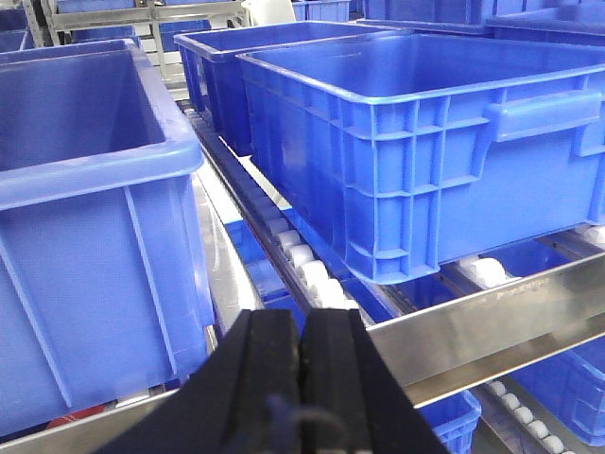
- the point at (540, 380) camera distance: 0.87 m
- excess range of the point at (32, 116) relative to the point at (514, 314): 0.25 m
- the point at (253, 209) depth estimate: 0.60 m
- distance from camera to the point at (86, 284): 0.29 m
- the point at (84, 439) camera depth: 0.27 m
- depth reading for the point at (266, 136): 0.62 m
